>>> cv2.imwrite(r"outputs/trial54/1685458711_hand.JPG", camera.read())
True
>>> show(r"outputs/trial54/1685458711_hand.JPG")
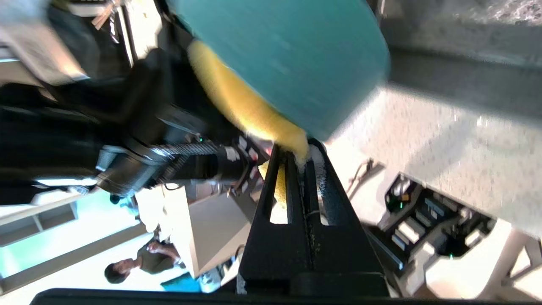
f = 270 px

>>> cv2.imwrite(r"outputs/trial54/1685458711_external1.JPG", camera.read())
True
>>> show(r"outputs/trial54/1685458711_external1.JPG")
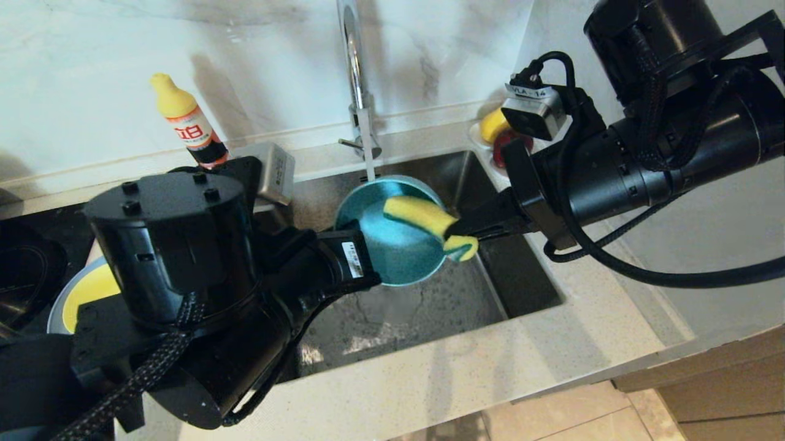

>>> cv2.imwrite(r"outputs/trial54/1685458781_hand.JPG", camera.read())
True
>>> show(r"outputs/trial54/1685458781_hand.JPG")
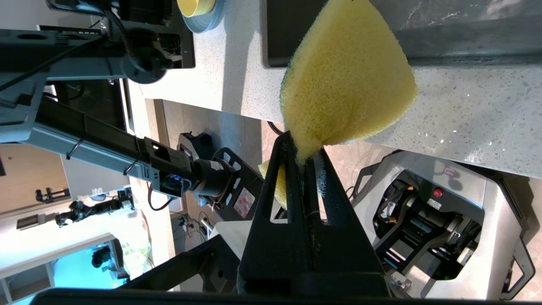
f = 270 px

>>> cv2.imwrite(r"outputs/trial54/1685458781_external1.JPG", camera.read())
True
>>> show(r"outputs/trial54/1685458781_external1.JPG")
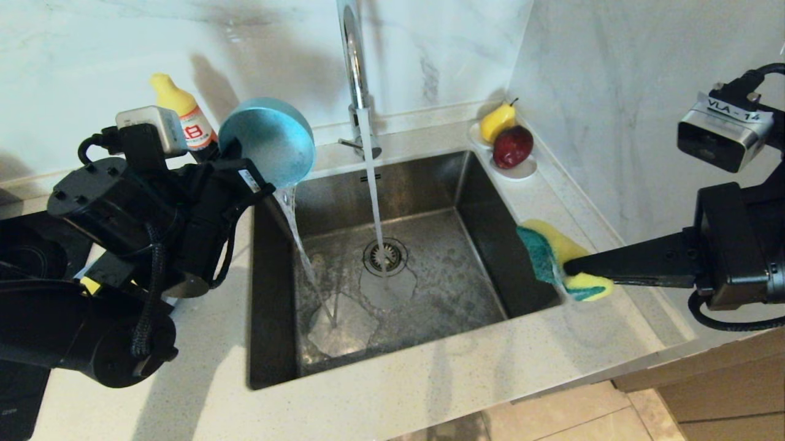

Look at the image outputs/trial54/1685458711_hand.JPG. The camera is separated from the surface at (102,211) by 438.0 centimetres.
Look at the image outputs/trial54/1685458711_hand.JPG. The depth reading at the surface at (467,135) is 27.0 centimetres.
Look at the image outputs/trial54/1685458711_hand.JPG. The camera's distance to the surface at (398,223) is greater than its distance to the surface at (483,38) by 55.9 centimetres.
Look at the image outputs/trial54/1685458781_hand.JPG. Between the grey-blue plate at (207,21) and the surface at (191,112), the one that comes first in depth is the grey-blue plate at (207,21).
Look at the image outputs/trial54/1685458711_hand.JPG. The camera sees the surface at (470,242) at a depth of 92.6 centimetres.
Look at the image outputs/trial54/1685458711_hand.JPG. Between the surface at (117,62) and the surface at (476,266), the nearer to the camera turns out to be the surface at (476,266).
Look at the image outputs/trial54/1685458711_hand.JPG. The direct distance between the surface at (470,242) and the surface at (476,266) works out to 7.7 centimetres.
